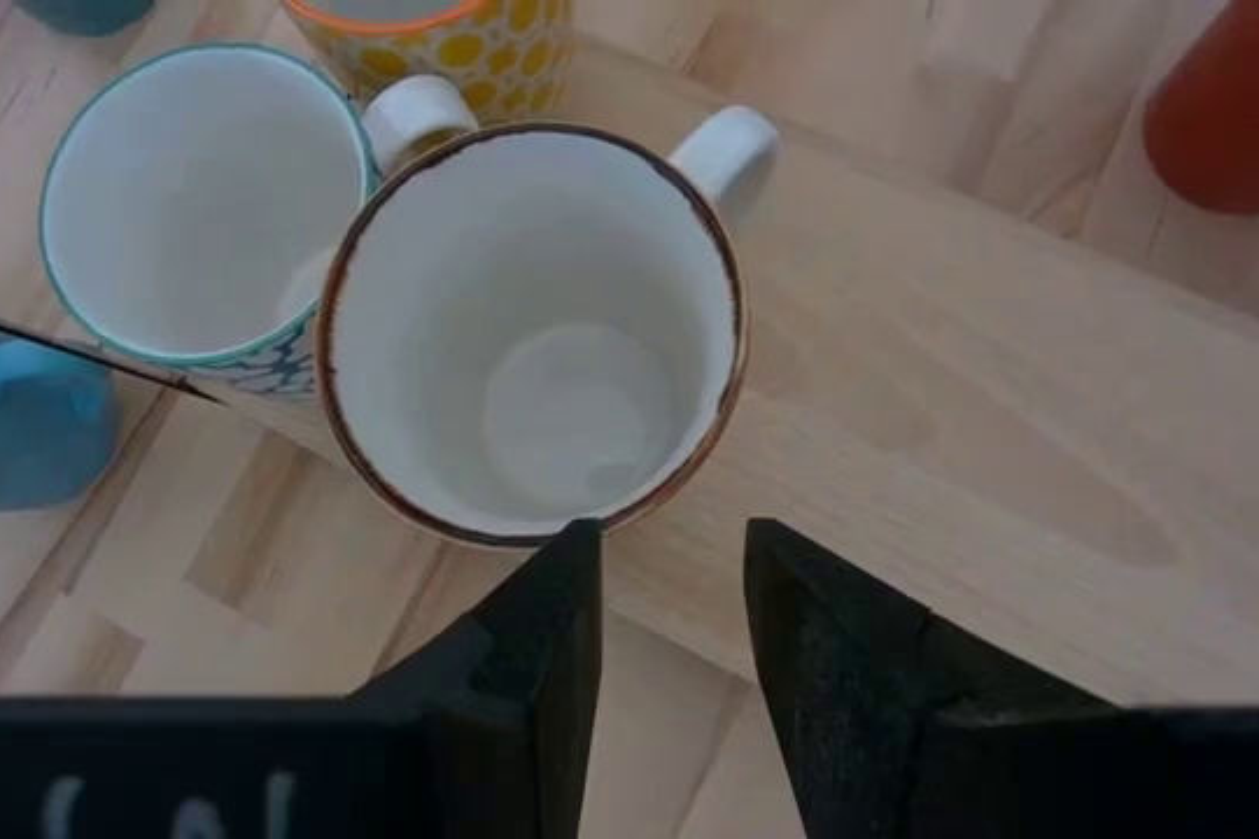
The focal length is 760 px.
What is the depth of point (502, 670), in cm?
6.4
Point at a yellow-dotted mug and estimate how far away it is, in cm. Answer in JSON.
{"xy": [434, 36], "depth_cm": 19.0}
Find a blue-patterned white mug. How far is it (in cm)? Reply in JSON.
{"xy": [201, 210], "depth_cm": 22.6}
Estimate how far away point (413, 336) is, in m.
0.19
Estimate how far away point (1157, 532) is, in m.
0.27
